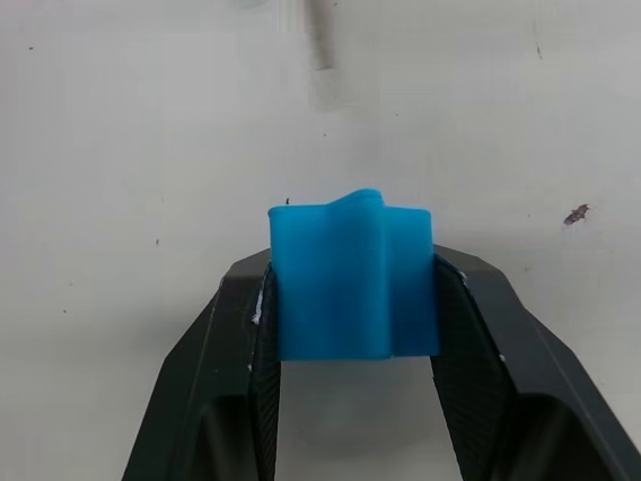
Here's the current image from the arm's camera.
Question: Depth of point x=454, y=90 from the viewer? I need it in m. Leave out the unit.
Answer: 0.112

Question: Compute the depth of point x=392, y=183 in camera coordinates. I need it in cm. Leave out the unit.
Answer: 10.7

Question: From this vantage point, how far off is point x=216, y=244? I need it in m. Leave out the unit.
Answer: 0.103

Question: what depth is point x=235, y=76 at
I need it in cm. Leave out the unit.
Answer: 11.2

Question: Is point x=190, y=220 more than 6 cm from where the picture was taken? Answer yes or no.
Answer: yes

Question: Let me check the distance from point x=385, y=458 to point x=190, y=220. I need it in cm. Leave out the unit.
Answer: 6.6

